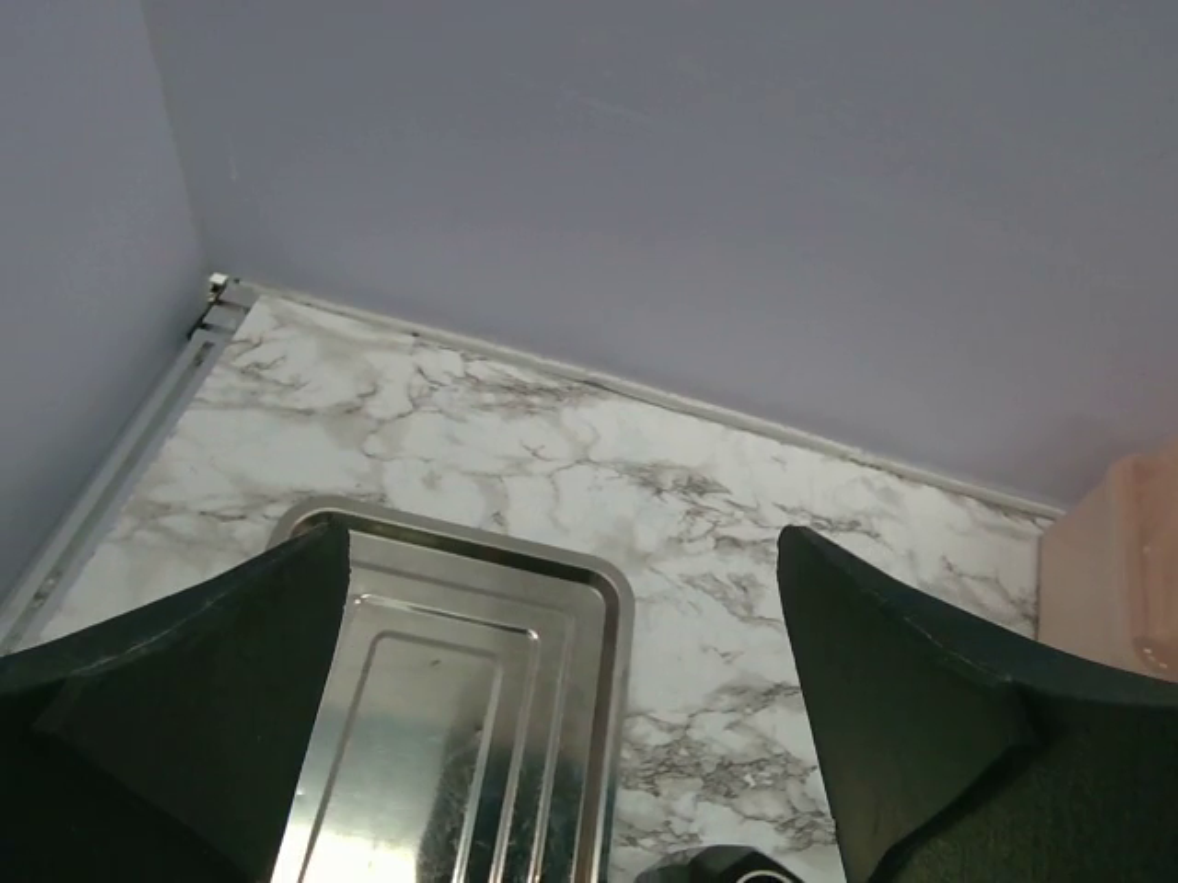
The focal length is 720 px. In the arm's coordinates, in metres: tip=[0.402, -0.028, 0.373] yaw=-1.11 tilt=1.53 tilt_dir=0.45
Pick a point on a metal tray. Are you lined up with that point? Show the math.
Metal tray: pixel (461, 762)
Where the gripper would land if lowered vertically: (431, 839)
Offset right in the image ≈ 0.013 m
Offset up in the image ≈ 0.044 m
Image right, in the arm's axes = (cos(yaw), sin(yaw)) = (cos(-1.11), sin(-1.11)) = (0.445, -0.896)
Image up, in the arm's axes = (-sin(yaw), cos(yaw)) = (0.896, 0.445)
Move = offset right × image right + offset up × image up = 0.013 × (0.445, -0.896) + 0.044 × (0.896, 0.445) = (0.045, 0.008) m
New position = tip + move = (0.402, -0.028) + (0.045, 0.008) = (0.447, -0.020) m
Distance to move = √(0.045² + 0.008²) = 0.046 m
Lined up (within 0.02 m)? 0.046 ≥ 0.02, so no
